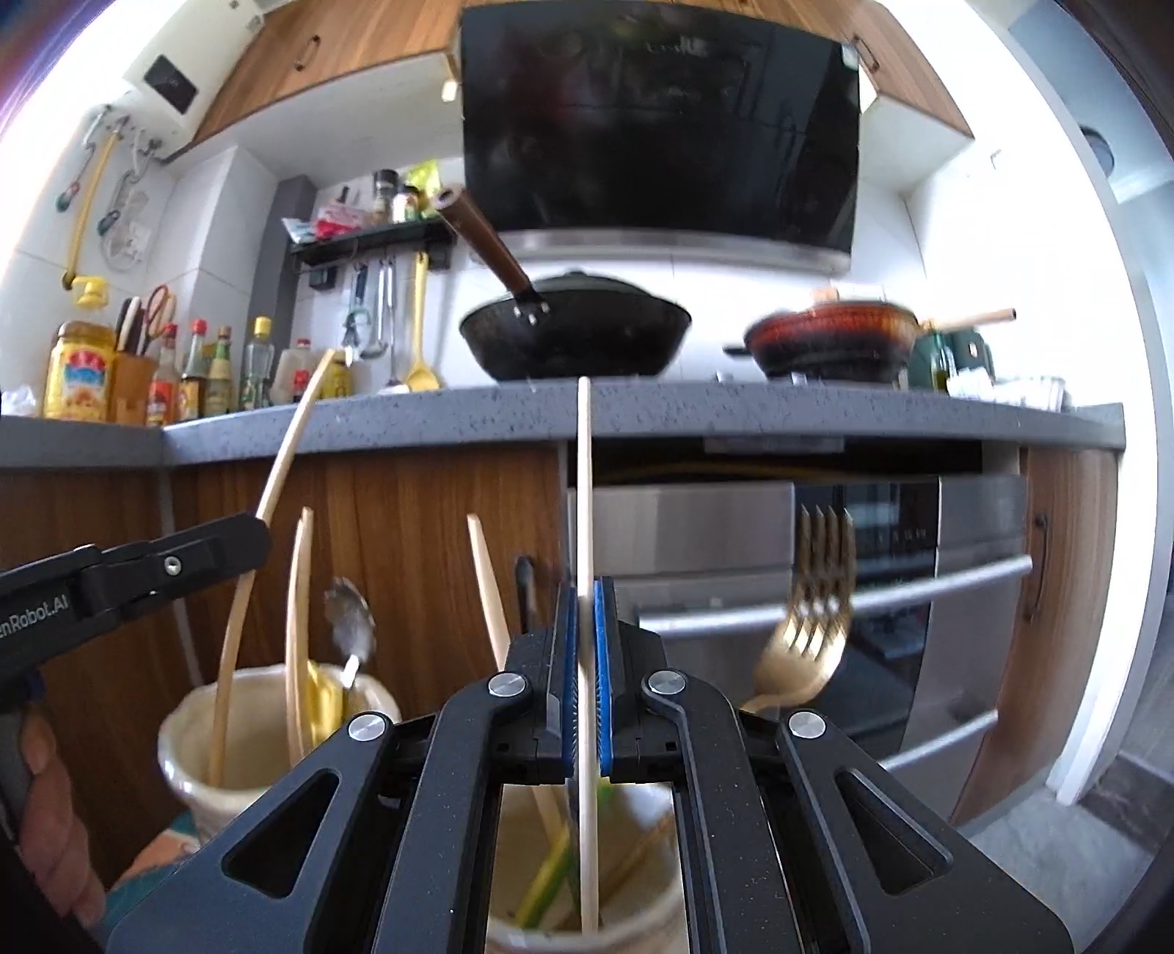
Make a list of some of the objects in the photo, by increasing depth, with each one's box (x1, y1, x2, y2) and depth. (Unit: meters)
- metal spoon: [325, 577, 375, 692]; 0.131 m
- stainless steel oven: [594, 476, 1031, 817]; 0.372 m
- black wok: [432, 188, 691, 381]; 0.545 m
- glass sauce bottle: [204, 327, 233, 417]; 0.647 m
- glass sauce bottle: [240, 316, 274, 411]; 0.662 m
- yellow labeled jar: [321, 352, 353, 398]; 0.849 m

